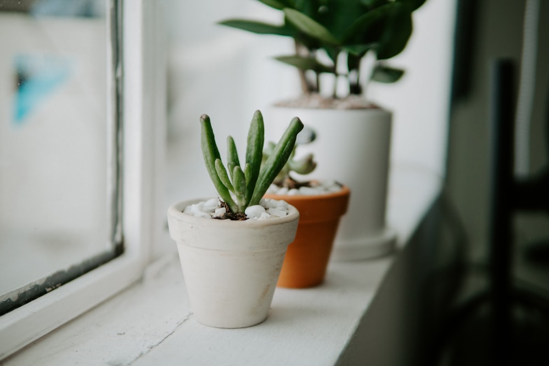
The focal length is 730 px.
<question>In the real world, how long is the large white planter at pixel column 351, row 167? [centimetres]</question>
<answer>~13.6 cm</answer>
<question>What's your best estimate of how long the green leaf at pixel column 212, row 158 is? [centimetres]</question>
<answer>~6.2 cm</answer>
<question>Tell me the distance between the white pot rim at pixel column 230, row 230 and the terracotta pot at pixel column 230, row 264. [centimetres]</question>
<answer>~2.3 cm</answer>
